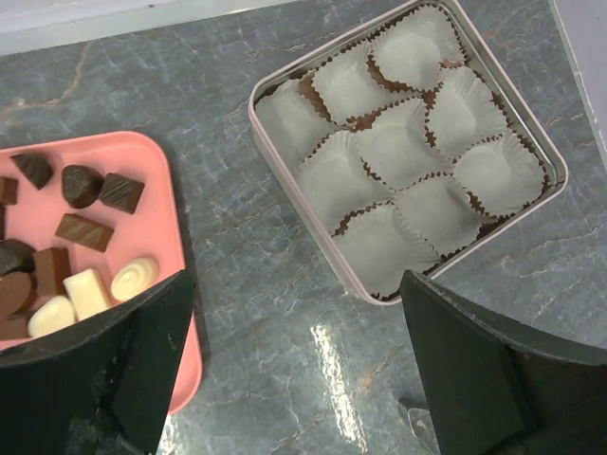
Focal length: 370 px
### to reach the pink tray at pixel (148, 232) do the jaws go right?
Nope.

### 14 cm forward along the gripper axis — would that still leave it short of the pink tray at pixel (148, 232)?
Nope.

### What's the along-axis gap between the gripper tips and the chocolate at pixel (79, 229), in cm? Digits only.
9.8

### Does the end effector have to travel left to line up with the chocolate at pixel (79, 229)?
Yep.

